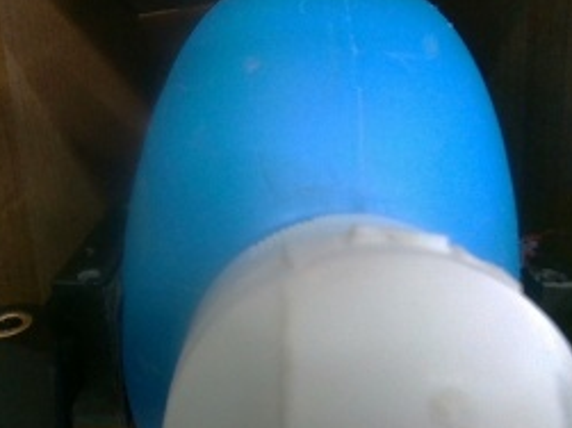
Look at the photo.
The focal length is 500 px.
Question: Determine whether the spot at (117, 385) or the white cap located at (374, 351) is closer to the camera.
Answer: the white cap located at (374, 351)

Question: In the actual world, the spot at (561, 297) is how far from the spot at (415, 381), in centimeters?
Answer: 4.5 cm

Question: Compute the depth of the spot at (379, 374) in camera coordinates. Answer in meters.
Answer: 0.059 m

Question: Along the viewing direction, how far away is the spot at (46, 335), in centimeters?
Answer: 7.6 cm

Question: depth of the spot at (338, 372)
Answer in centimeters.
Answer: 5.9 cm

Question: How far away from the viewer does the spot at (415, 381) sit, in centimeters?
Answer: 5.9 cm

